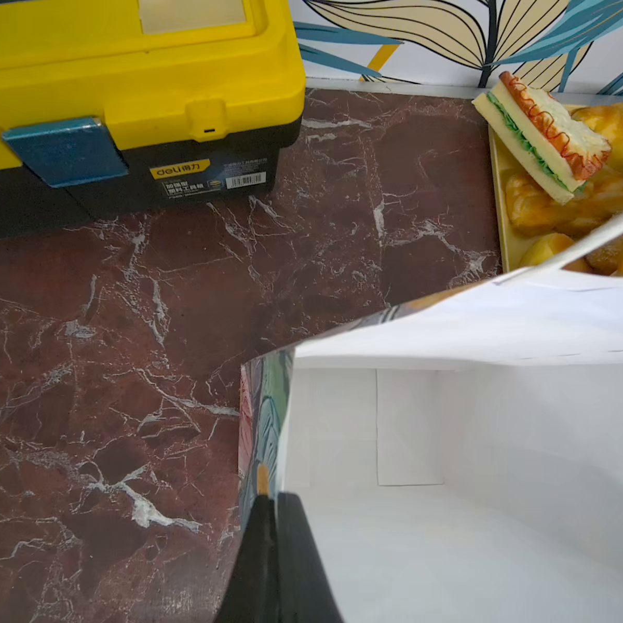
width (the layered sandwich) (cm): 7.2
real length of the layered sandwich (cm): 14.0
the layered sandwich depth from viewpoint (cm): 35.9
